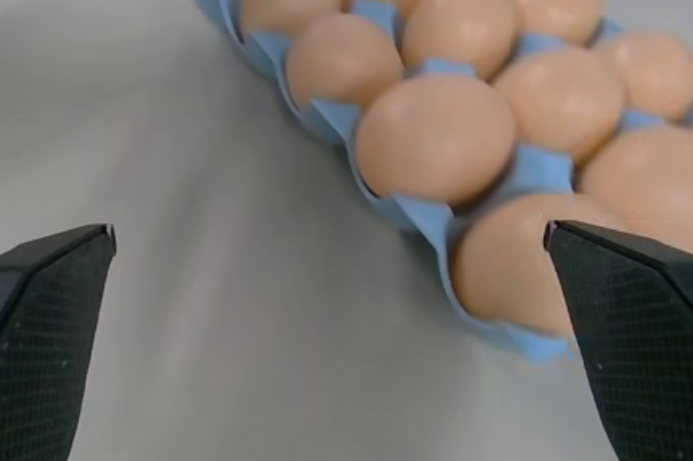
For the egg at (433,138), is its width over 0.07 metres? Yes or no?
no
